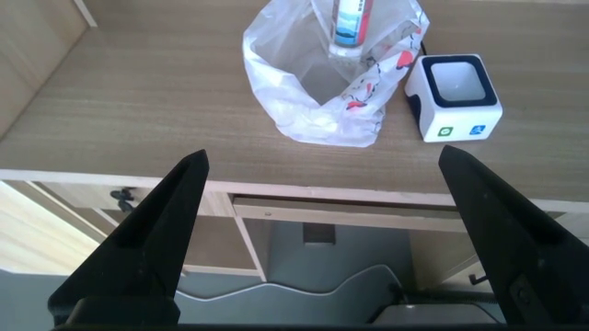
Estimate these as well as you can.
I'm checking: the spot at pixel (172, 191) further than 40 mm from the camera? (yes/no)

yes

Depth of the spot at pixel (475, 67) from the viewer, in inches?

16.5 in

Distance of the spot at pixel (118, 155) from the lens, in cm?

40.8 cm

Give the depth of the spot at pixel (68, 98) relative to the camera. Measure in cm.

46.5 cm

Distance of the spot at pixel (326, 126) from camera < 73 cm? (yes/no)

yes

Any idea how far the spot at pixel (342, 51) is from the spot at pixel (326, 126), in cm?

18.9 cm

